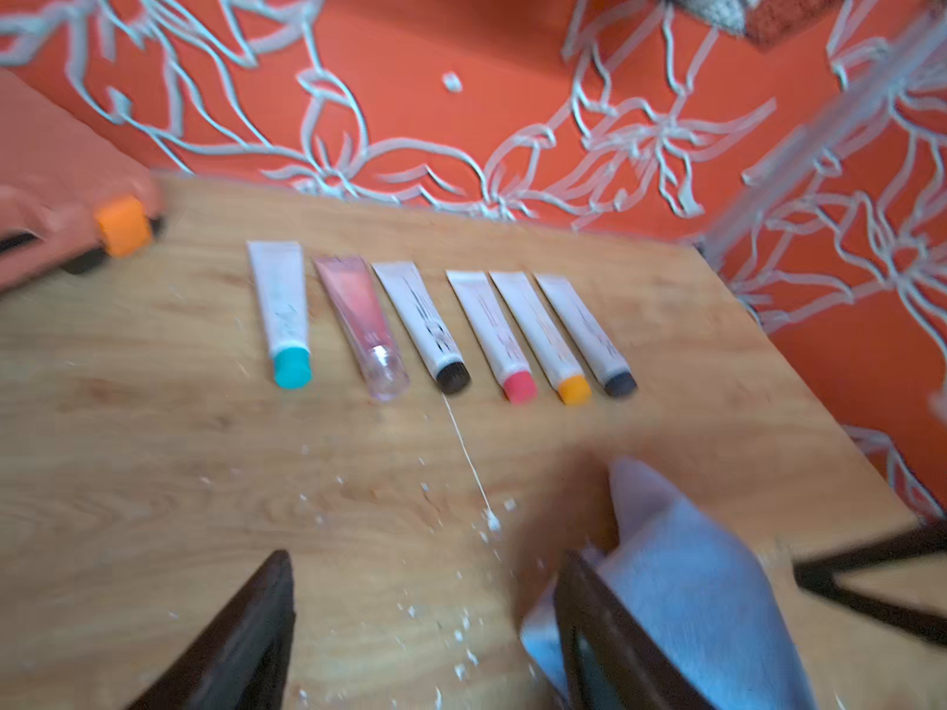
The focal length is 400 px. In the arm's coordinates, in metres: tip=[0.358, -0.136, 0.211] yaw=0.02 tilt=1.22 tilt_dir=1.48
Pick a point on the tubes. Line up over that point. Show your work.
Tubes: at (422, 319)
Spot straight below the gripper: (327, 663)
Offset right in the image ≈ 0.053 m
Offset up in the image ≈ 0.257 m
Image right, in the arm's axes = (cos(yaw), sin(yaw)) = (cos(0.02), sin(0.02)) = (1.000, 0.020)
Image up, in the arm's axes = (-sin(yaw), cos(yaw)) = (-0.020, 1.000)
Move = offset right × image right + offset up × image up = 0.053 × (1.000, 0.020) + 0.257 × (-0.020, 1.000) = (0.048, 0.258) m
Target = tip + move = (0.358, -0.136) + (0.048, 0.258) = (0.406, 0.122) m
Length of the move = √(0.048² + 0.258²) = 0.262 m
Lined up before moving (within 0.02 m)? 0.262 ≥ 0.02, so no
